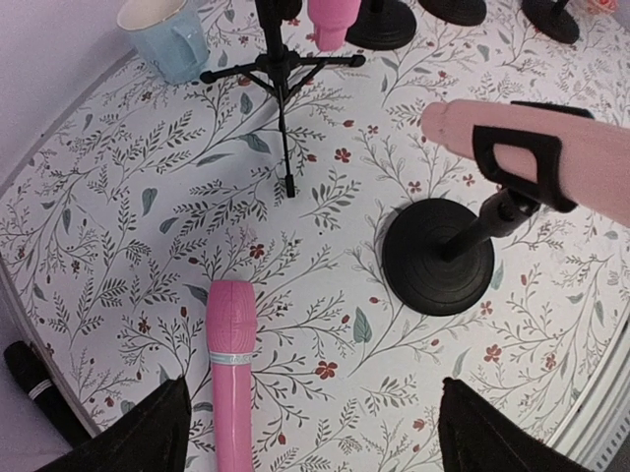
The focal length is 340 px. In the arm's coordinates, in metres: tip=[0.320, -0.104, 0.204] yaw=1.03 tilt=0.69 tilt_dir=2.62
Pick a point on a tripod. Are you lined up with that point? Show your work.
Tripod: at (279, 61)
Going straight down, the gripper lands at: (317, 344)
Gap right in the picture ≈ -0.033 m
Gap up in the picture ≈ 0.241 m
Picture right, in the arm's axes = (cos(yaw), sin(yaw)) = (cos(1.03), sin(1.03)) = (0.515, 0.857)
Picture up, in the arm's axes = (-sin(yaw), cos(yaw)) = (-0.857, 0.515)
Move = gap right * picture right + gap up * picture up = -0.033 * (0.515, 0.857) + 0.241 * (-0.857, 0.515) = (-0.224, 0.096) m
Target = tip + move = (0.320, -0.104) + (-0.224, 0.096) = (0.096, -0.008) m
Length of the move = sqrt((-0.224)^2 + 0.096^2) = 0.244 m
Lined up (within 0.02 m)? 0.244 >= 0.02, so no
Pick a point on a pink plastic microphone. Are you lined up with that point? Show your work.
Pink plastic microphone: at (230, 324)
Going straight down, the gripper lands at: (317, 344)
Gap right in the picture ≈ -0.069 m
Gap up in the picture ≈ 0.017 m
Picture right, in the arm's axes = (cos(yaw), sin(yaw)) = (cos(1.03), sin(1.03)) = (0.515, 0.857)
Picture up, in the arm's axes = (-sin(yaw), cos(yaw)) = (-0.857, 0.515)
Move = gap right * picture right + gap up * picture up = -0.069 * (0.515, 0.857) + 0.017 * (-0.857, 0.515) = (-0.050, -0.050) m
Target = tip + move = (0.320, -0.104) + (-0.050, -0.050) = (0.270, -0.154) m
Length of the move = sqrt((-0.050)^2 + (-0.050)^2) = 0.071 m
Lined up (within 0.02 m)? 0.071 >= 0.02, so no
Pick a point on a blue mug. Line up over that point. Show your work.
Blue mug: at (164, 29)
Going straight down, the gripper lands at: (317, 344)
Gap right in the picture ≈ -0.144 m
Gap up in the picture ≈ 0.280 m
Picture right, in the arm's axes = (cos(yaw), sin(yaw)) = (cos(1.03), sin(1.03)) = (0.515, 0.857)
Picture up, in the arm's axes = (-sin(yaw), cos(yaw)) = (-0.857, 0.515)
Move = gap right * picture right + gap up * picture up = -0.144 * (0.515, 0.857) + 0.280 * (-0.857, 0.515) = (-0.314, 0.021) m
Target = tip + move = (0.320, -0.104) + (-0.314, 0.021) = (0.006, -0.083) m
Length of the move = sqrt((-0.314)^2 + 0.021^2) = 0.315 m
Lined up to begin with (within 0.02 m)? 0.315 >= 0.02, so no
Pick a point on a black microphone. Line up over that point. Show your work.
Black microphone: at (55, 408)
Going straight down, the gripper lands at: (317, 344)
Gap right in the picture ≈ -0.309 m
Gap up in the picture ≈ -0.107 m
Picture right, in the arm's axes = (cos(yaw), sin(yaw)) = (cos(1.03), sin(1.03)) = (0.515, 0.857)
Picture up, in the arm's axes = (-sin(yaw), cos(yaw)) = (-0.857, 0.515)
Move = gap right * picture right + gap up * picture up = -0.309 * (0.515, 0.857) + (-0.107) * (-0.857, 0.515) = (-0.067, -0.320) m
Target = tip + move = (0.320, -0.104) + (-0.067, -0.320) = (0.253, -0.424) m
Length of the move = sqrt((-0.067)^2 + (-0.320)^2) = 0.327 m
Lined up to begin with (within 0.02 m)? 0.327 >= 0.02, so no
